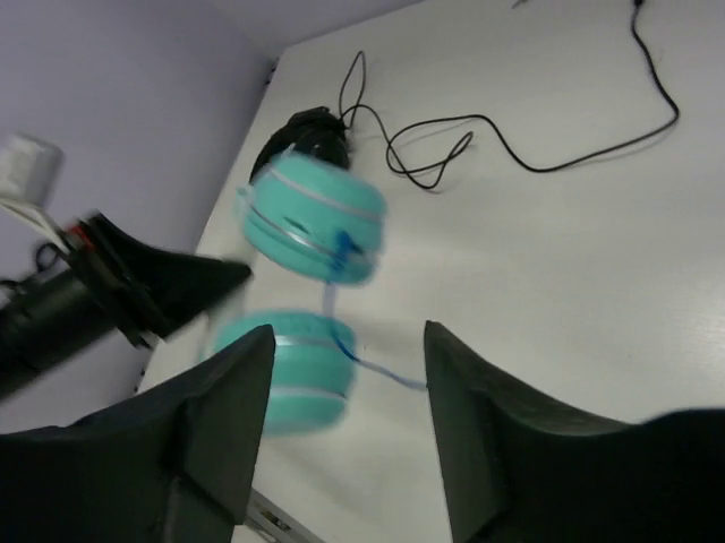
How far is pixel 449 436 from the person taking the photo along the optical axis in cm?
11.0

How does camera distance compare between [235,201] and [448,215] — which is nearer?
[448,215]

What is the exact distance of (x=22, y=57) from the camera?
2.052 ft

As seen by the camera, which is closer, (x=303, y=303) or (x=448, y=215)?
(x=448, y=215)

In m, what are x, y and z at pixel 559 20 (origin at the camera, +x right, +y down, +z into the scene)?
(0.212, -0.277, 0.482)

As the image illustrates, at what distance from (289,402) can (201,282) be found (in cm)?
16.6

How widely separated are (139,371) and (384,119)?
0.601 m

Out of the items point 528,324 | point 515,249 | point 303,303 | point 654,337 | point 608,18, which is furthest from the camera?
point 303,303

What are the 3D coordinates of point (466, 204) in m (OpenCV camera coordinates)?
(0.106, -0.074, 0.469)

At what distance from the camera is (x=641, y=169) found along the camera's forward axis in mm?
373

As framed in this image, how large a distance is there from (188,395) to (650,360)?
1.108 feet

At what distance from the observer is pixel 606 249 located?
36.6cm

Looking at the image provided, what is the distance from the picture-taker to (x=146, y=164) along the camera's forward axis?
2.501 ft

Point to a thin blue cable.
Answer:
(385, 375)

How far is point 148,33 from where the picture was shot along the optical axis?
744 millimetres

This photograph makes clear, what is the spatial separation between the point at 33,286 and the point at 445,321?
33.1cm

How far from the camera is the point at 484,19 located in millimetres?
552

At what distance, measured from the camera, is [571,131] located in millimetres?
425
